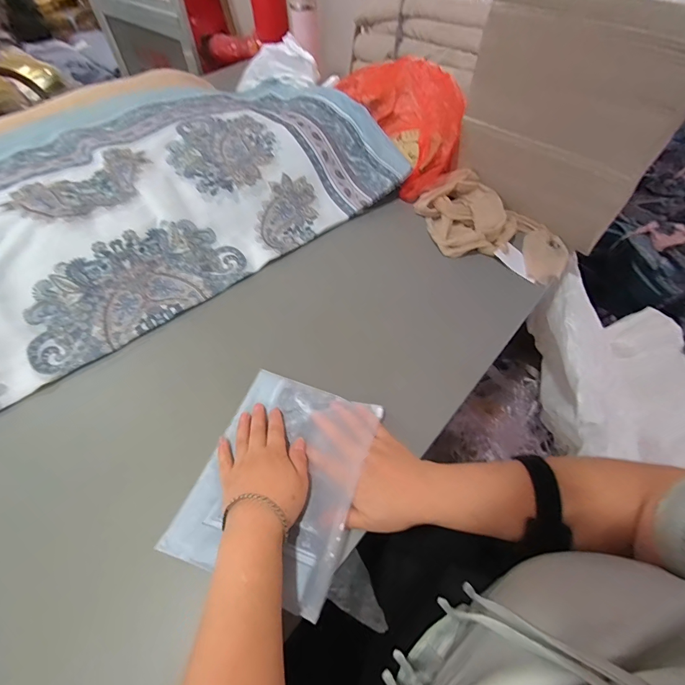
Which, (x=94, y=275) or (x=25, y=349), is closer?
(x=25, y=349)

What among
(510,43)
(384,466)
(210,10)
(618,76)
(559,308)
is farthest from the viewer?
(210,10)

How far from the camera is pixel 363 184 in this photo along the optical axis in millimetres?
675

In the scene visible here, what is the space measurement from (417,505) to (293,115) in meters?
0.744

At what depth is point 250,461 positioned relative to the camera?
1.195 ft

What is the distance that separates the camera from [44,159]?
2.071 ft

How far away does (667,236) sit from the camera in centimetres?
103.9

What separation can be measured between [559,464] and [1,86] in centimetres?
141.9

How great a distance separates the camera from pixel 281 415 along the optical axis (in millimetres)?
427

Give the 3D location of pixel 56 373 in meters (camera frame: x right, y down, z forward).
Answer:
(-0.385, 0.041, 0.475)

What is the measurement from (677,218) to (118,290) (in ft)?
5.019

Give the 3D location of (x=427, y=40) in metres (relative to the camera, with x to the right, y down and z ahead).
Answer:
(0.274, -0.973, 1.135)

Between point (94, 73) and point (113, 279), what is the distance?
2421 millimetres

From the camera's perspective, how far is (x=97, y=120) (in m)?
0.710

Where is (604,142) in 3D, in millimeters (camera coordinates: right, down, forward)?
(378, -289, 511)

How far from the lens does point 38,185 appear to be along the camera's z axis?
58.5 centimetres

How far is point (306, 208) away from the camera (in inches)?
25.74

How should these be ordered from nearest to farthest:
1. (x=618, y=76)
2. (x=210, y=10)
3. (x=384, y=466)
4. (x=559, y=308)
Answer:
(x=384, y=466) < (x=618, y=76) < (x=559, y=308) < (x=210, y=10)

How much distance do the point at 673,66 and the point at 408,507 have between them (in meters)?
0.592

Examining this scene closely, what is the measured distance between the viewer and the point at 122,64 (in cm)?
151.5

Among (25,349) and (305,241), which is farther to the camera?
(305,241)

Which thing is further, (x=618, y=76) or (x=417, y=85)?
(x=417, y=85)

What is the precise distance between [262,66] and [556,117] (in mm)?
761
